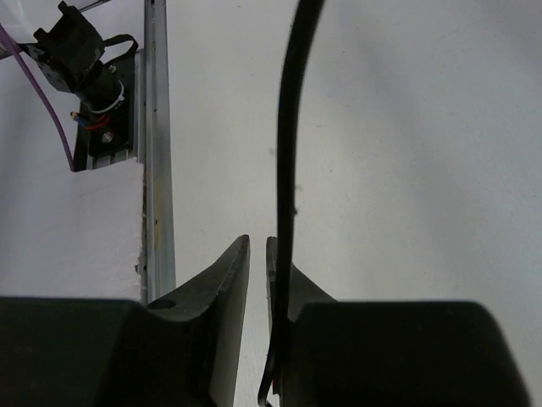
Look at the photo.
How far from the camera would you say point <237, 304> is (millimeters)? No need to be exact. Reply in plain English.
108 mm, roughly.
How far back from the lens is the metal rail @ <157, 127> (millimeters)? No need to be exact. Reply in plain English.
The camera is 494 mm from the metal rail @ <157, 127>.
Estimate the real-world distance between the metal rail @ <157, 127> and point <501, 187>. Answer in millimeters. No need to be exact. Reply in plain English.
I'd say 444 mm.
